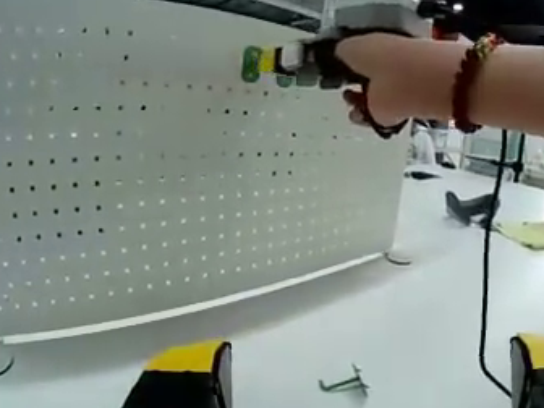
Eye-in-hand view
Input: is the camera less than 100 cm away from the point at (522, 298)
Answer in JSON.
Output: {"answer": true}
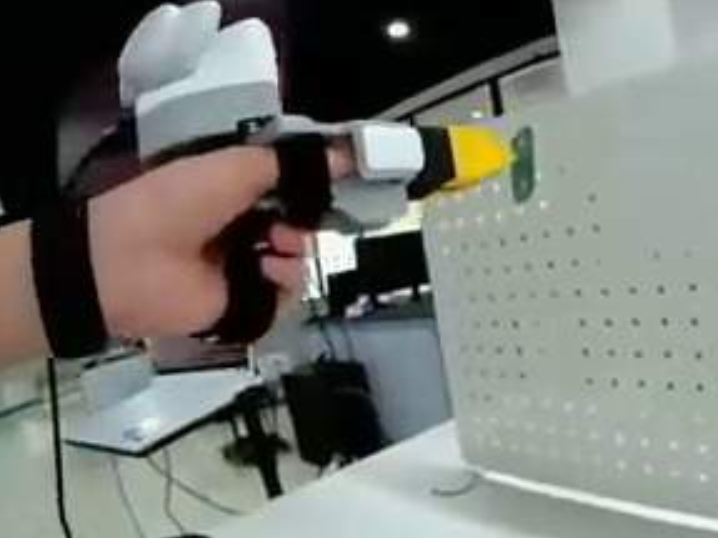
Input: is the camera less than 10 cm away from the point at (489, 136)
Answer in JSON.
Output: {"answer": false}
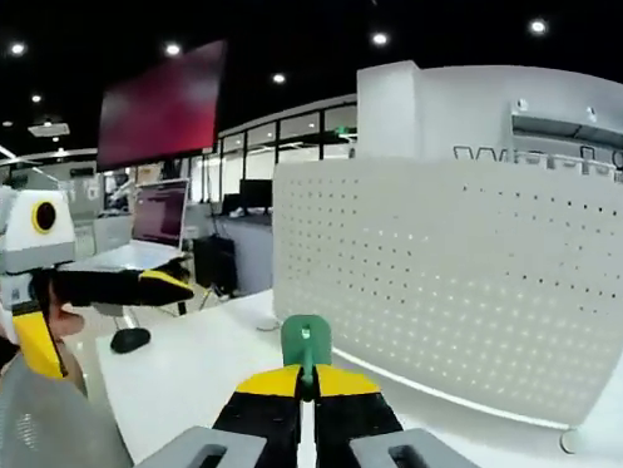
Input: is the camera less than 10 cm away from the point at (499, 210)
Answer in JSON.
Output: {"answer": false}
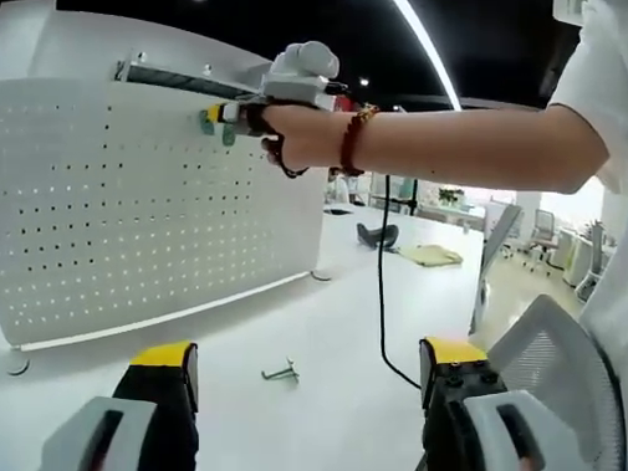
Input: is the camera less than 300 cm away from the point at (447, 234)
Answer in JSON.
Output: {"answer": true}
